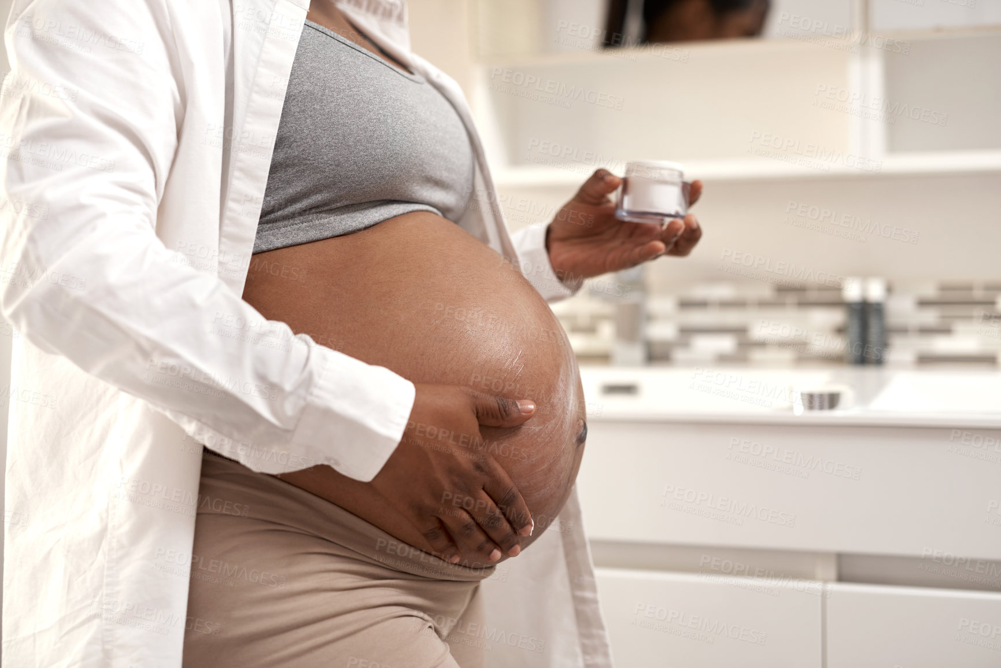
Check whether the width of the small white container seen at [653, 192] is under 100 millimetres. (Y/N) Y
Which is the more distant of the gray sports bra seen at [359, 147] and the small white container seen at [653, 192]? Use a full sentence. Comparing the small white container seen at [653, 192] and the gray sports bra seen at [359, 147], the more distant object is the small white container.
